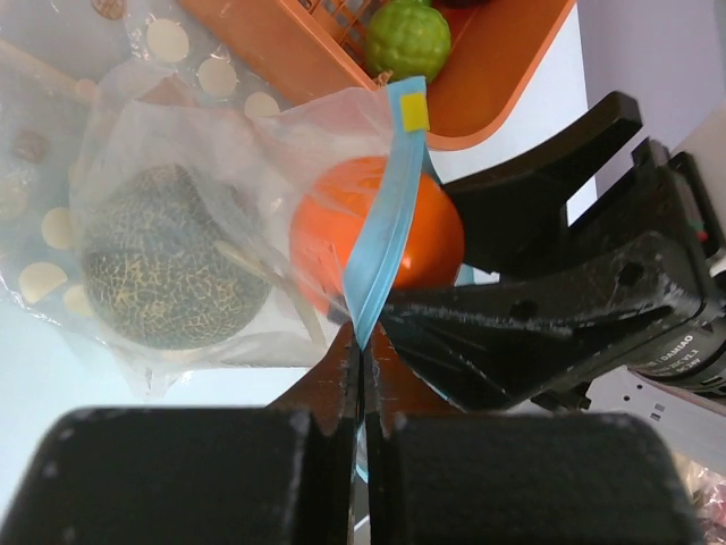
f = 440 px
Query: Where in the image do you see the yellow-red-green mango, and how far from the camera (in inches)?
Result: I can't find the yellow-red-green mango in this picture.
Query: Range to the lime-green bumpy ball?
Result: 14.1 inches
